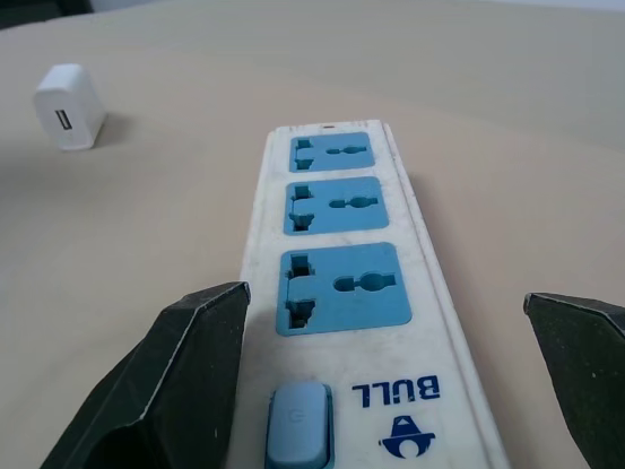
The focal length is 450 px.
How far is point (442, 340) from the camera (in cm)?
9.6
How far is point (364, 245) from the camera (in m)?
0.124
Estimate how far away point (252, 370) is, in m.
0.093
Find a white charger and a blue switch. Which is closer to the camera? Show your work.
White charger: pixel (69, 106), depth ≈ 24.8 cm
Blue switch: pixel (300, 423), depth ≈ 8.0 cm
Depths: 8.0 < 24.8
Closer to the camera: blue switch
